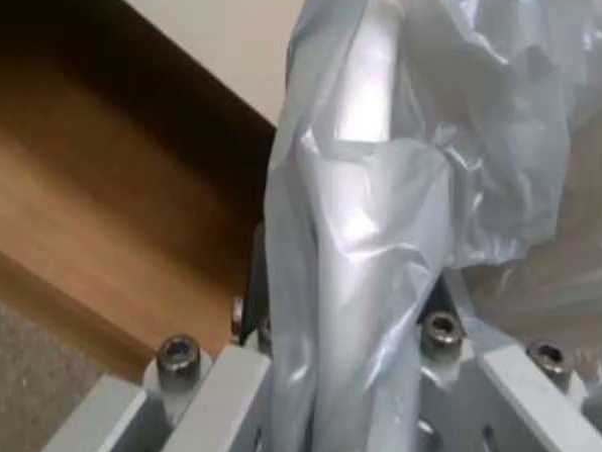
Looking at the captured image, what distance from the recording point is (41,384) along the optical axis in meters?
0.408

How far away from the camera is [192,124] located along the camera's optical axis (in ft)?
1.914

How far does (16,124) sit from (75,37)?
13.2 centimetres

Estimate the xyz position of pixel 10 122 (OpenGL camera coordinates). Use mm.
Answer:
(-263, 70, -433)

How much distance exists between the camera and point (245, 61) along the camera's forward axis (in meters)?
0.278

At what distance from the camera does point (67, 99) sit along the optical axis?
48.6 centimetres

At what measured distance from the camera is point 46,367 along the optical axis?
417 mm

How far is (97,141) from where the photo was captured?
484 mm

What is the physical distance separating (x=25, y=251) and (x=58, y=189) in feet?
0.193

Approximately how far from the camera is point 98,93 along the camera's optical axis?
1.693ft

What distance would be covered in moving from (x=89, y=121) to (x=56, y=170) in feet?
0.218

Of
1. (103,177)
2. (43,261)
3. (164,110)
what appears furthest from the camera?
(164,110)

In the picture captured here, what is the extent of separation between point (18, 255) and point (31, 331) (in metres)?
0.064

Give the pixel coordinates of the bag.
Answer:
(372, 179)

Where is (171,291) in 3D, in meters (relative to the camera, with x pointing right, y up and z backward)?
(-0.121, -0.045, -0.455)

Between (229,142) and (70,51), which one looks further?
(229,142)

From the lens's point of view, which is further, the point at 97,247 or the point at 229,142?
the point at 229,142

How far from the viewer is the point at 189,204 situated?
0.520 metres
